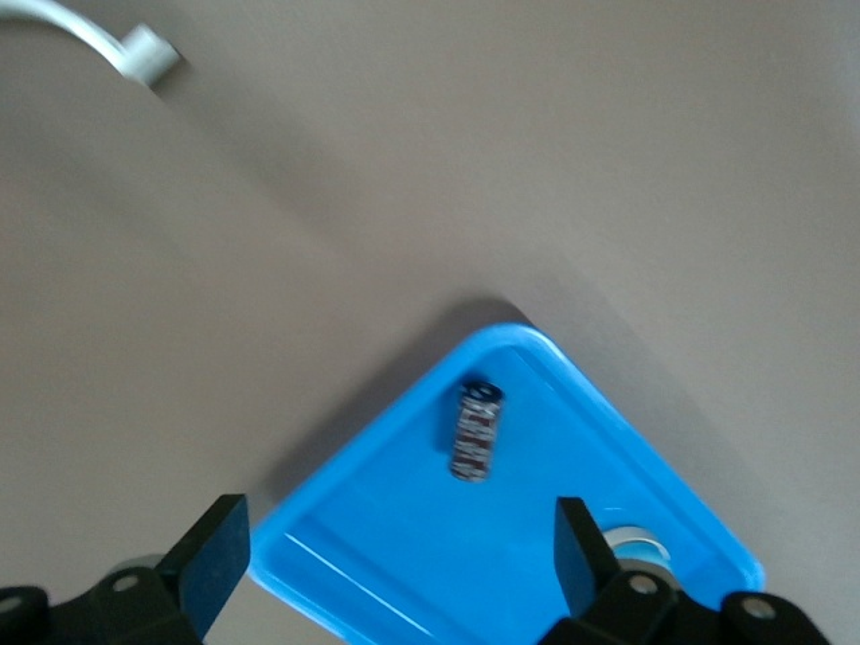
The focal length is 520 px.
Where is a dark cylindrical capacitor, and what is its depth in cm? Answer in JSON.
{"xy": [481, 397], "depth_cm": 33.3}
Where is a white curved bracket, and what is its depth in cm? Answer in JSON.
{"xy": [144, 57], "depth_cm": 25.1}
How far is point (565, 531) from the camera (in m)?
0.14
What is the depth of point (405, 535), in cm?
39.1
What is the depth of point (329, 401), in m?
0.35
